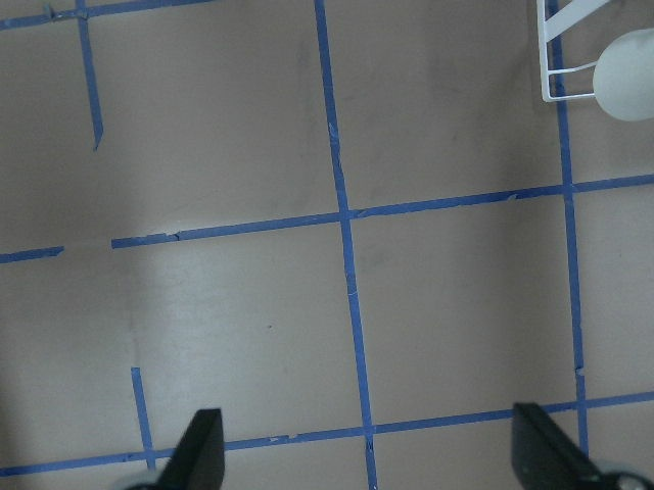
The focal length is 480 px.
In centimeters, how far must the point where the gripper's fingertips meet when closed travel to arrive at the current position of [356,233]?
35.2

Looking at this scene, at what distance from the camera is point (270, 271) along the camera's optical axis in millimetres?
509

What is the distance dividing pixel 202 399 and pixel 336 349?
158 mm

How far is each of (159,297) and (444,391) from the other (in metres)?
0.325

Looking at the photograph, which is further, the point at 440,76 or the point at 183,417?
the point at 183,417

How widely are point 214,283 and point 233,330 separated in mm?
55

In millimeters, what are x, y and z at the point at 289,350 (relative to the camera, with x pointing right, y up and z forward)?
(-43, -115, 518)

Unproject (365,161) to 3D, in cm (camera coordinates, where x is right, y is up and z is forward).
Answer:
(3.8, 8.7, 49.7)

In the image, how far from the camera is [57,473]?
53.2cm

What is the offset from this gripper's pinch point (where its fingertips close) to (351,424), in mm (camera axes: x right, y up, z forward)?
(12, -141, 365)

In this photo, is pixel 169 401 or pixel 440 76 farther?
pixel 169 401

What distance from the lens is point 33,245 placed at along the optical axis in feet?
1.662

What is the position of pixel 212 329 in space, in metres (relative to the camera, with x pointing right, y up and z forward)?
(-0.127, -0.091, 0.515)

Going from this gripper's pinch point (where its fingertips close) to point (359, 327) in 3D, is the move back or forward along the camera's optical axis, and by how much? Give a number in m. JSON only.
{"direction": "forward", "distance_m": 0.354}

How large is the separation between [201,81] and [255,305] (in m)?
0.241

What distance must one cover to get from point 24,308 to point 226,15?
1.244 feet

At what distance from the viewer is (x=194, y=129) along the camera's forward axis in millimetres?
494

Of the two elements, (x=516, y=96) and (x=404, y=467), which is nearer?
(x=516, y=96)

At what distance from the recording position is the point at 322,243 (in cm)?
50.6

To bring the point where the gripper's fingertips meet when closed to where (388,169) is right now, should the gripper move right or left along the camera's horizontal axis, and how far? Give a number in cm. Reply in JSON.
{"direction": "right", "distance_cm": 5.1}

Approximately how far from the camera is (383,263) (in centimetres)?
50.8

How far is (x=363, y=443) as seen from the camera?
0.527 metres

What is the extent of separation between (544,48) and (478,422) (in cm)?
39.9

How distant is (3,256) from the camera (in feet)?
1.664

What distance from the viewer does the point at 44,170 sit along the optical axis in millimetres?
499
